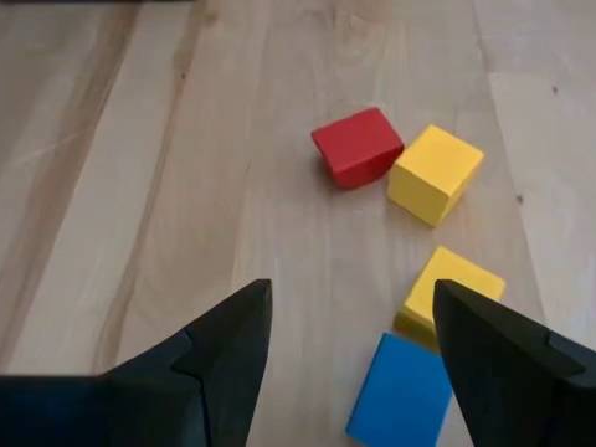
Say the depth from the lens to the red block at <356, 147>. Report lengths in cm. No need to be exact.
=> Roughly 20 centimeters from the viewpoint.
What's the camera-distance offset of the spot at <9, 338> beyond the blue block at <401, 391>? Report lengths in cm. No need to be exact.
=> Roughly 4 centimeters.
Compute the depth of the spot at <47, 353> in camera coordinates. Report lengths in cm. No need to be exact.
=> I'd say 18 centimeters.
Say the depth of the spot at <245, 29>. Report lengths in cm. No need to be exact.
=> Around 28 centimeters.
